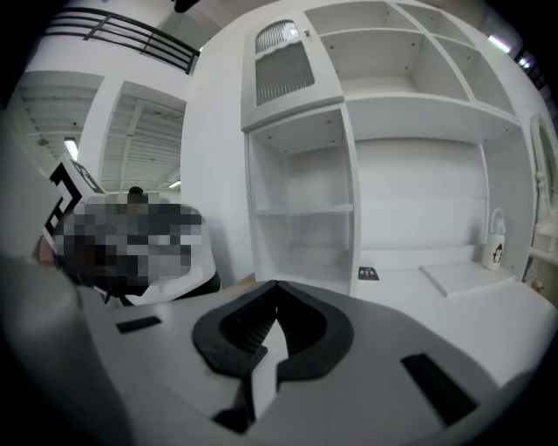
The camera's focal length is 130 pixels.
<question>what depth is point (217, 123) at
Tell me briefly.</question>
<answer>Looks like 783 millimeters.</answer>
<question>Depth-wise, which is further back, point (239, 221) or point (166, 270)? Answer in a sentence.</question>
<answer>I think point (239, 221).</answer>
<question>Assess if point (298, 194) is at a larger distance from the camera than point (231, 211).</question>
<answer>nope</answer>
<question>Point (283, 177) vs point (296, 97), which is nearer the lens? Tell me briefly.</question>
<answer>Looks like point (296, 97).</answer>
